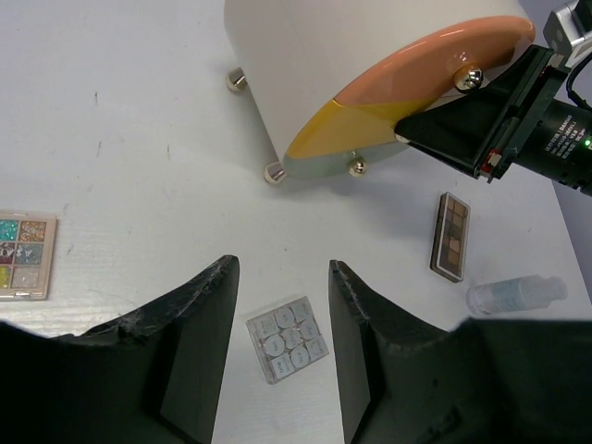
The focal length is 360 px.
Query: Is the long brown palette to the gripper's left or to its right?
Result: right
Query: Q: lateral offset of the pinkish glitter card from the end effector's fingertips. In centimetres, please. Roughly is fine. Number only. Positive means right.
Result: -21
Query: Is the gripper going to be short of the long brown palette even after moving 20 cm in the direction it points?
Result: yes
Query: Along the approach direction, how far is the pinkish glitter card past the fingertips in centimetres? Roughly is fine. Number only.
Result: 8
